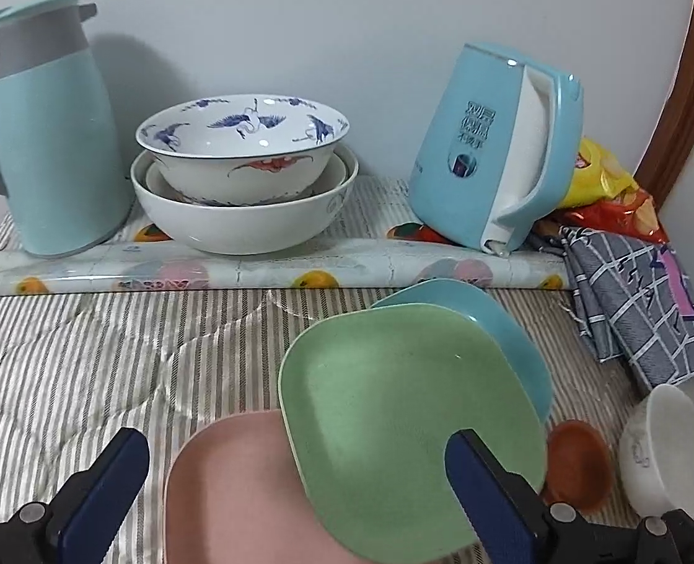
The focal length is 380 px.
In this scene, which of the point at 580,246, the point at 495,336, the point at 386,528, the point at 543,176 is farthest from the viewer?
the point at 580,246

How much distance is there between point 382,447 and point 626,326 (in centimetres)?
27.5

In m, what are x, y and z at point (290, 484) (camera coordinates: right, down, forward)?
(-0.030, 0.115, 0.195)

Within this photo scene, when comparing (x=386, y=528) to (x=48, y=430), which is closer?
(x=386, y=528)

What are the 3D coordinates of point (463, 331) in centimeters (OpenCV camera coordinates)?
(7.4, 2.9, 23.2)

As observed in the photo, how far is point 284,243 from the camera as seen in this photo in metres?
0.289

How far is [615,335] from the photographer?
31.5 cm

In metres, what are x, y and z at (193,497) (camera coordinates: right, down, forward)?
(-0.083, 0.117, 0.172)

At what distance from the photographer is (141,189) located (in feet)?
0.820

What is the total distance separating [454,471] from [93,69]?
0.370 m

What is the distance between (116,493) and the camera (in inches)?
2.84

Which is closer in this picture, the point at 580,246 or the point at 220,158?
the point at 220,158

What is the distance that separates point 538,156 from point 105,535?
1.248ft

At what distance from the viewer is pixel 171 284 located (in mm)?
276

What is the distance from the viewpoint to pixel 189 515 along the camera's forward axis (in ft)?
0.540

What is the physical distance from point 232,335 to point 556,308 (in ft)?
1.057

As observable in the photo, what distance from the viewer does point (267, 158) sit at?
0.242 meters

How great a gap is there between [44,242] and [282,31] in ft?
1.033

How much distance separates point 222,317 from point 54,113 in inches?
8.73

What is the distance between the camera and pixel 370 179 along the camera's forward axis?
1.518 ft

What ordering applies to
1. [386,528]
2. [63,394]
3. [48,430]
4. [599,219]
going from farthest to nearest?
[599,219]
[63,394]
[48,430]
[386,528]

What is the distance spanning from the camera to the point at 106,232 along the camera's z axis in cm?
31.2

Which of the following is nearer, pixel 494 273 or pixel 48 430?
pixel 48 430
